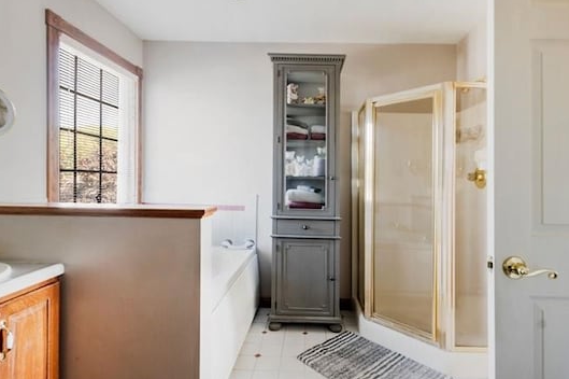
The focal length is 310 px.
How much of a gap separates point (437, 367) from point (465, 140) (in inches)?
58.5

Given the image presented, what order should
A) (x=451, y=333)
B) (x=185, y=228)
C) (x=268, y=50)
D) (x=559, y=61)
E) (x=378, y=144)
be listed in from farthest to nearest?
1. (x=268, y=50)
2. (x=378, y=144)
3. (x=451, y=333)
4. (x=185, y=228)
5. (x=559, y=61)

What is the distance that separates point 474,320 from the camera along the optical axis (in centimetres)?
203

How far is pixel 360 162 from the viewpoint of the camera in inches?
109

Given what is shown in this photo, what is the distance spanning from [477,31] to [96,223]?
2.90 metres

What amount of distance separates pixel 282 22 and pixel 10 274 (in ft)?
7.55

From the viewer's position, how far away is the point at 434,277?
2.08m

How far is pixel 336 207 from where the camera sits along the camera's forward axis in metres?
2.43

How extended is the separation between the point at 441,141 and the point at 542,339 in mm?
1327

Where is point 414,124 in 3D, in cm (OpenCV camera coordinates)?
(97, -48, 226)

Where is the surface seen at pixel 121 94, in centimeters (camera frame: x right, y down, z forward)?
(-140, -83, 281)

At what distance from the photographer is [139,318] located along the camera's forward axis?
1367 mm

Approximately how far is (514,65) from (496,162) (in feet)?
1.06

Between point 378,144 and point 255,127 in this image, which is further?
point 255,127

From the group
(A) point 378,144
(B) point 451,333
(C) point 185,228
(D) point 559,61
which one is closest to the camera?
(D) point 559,61

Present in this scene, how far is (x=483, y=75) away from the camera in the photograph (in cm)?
227

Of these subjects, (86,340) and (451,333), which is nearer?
(86,340)

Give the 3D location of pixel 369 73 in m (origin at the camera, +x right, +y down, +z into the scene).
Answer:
(0.79, -1.07, 2.82)

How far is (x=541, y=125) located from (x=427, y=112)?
1.22 metres

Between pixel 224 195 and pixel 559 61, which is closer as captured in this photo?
pixel 559 61

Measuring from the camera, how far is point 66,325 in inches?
54.6

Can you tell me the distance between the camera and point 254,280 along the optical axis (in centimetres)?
269

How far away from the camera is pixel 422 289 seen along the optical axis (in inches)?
87.6
